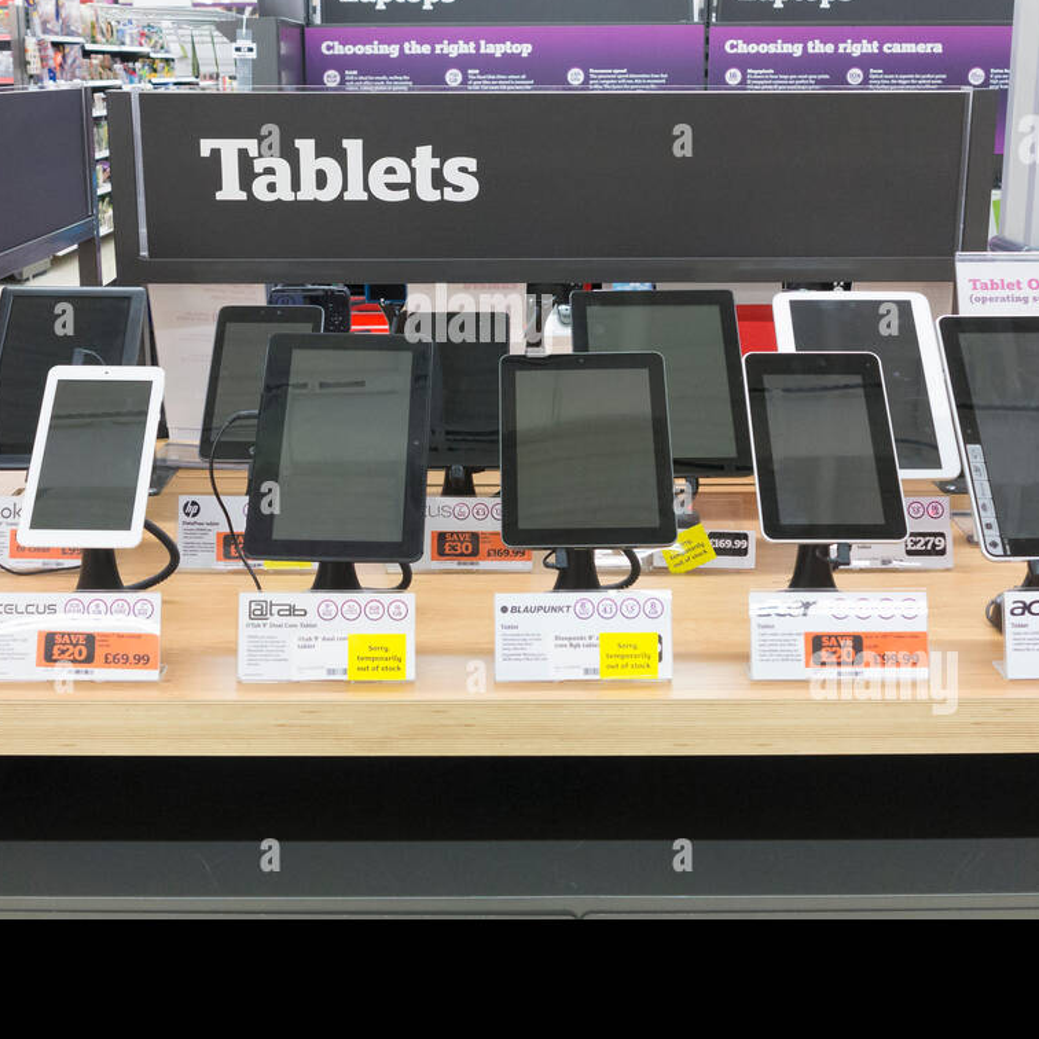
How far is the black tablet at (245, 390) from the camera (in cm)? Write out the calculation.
Opposite edges: (271, 305), (248, 461)
Physical span ~ 24.6 cm
Span in pixels = sqrt((271 - 248)**2 + (461 - 305)**2) = 158 px
Focal length ~ 1260 px
Depth = focal length * physical span / span in pixels = 1260 * 24.6 / 158 = 196.2 cm
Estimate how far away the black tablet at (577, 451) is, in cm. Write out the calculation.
Opposite edges: (587, 354), (587, 549)
Physical span ~ 24.3 cm
Span in pixels = 549 - 354 = 195 px
Depth = focal length * physical span / span in pixels = 1260 * 24.3 / 195 = 157.0 cm
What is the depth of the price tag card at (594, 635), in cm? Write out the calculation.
Opposite edges: (494, 636), (672, 634)
Physical span ~ 19.9 cm
Span in pixels = sqrt((672 - 494)**2 + (636 - 634)**2) = 178 px
Depth = focal length * physical span / span in pixels = 1260 * 19.9 / 178 = 140.9 cm
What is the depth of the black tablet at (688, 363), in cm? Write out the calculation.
Opposite edges: (676, 290), (677, 475)
Physical span ~ 27.8 cm
Span in pixels = sqrt((677 - 676)**2 + (475 - 290)**2) = 185 px
Depth = focal length * physical span / span in pixels = 1260 * 27.8 / 185 = 189.3 cm
